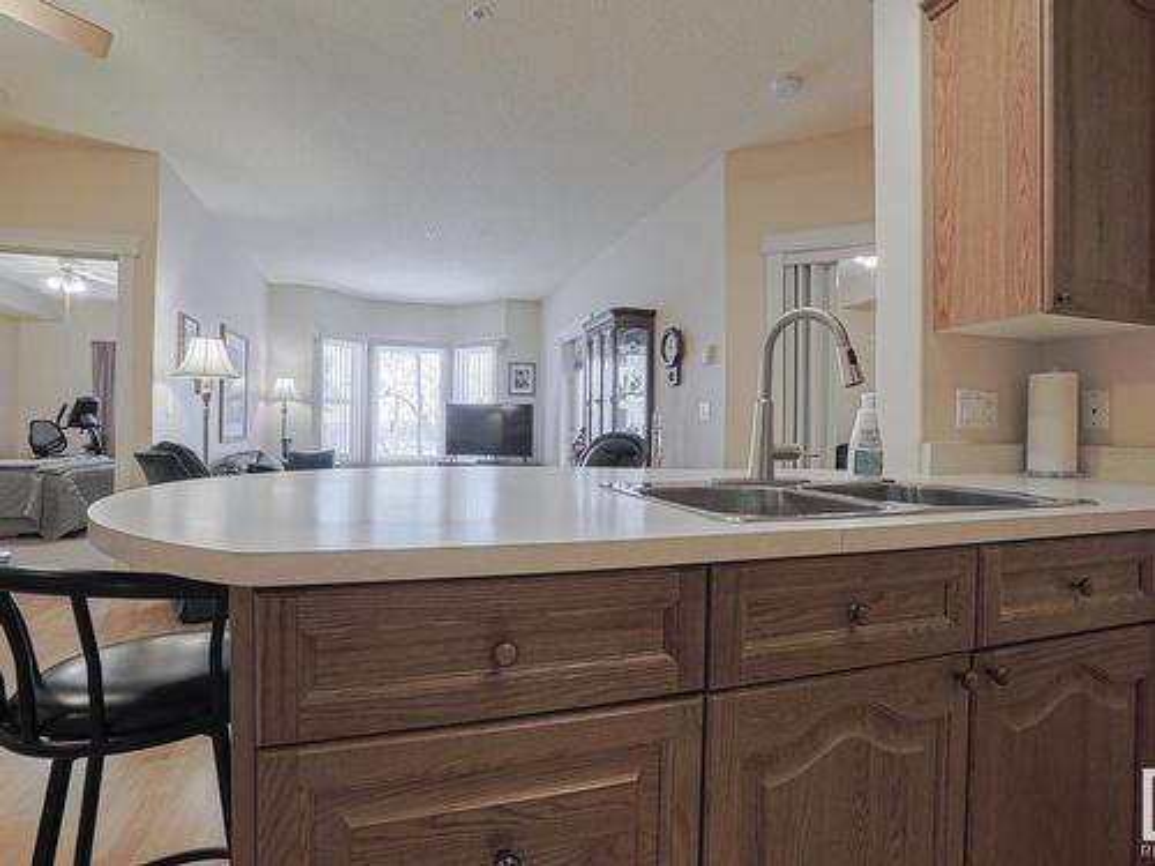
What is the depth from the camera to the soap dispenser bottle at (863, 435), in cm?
166.4
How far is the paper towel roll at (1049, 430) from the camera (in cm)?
183.3
